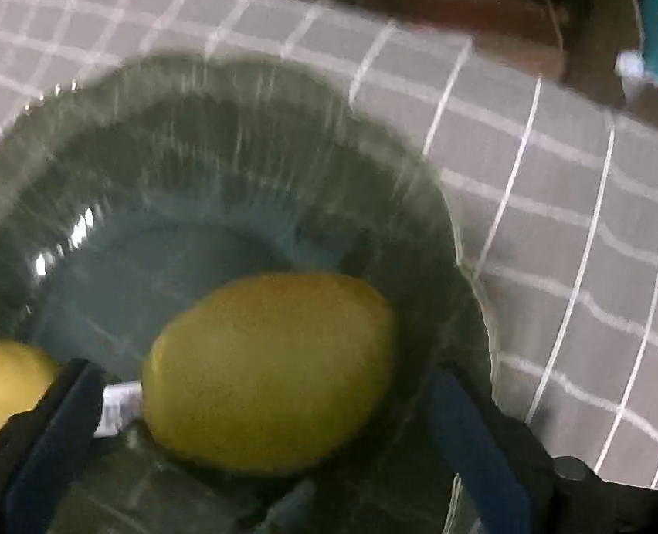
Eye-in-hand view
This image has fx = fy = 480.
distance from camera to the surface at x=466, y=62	20.7 cm
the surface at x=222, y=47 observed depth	22.3 cm
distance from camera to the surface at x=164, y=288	19.6 cm
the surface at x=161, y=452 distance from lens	17.4 cm
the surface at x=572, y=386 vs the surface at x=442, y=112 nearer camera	The surface at x=572, y=386
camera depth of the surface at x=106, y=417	17.6 cm
